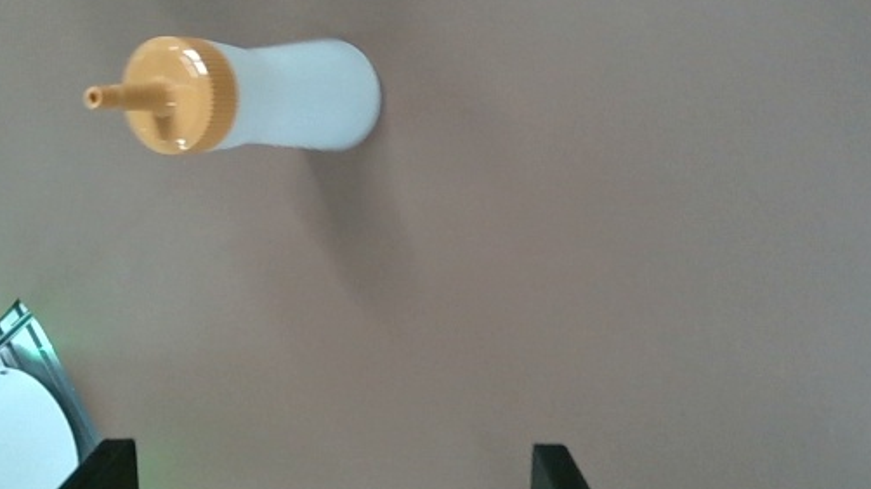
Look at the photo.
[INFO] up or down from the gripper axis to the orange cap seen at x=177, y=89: up
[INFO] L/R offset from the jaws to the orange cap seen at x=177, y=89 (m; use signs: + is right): -0.08
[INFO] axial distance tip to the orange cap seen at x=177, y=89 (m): 0.14
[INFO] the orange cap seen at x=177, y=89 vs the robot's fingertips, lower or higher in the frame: higher
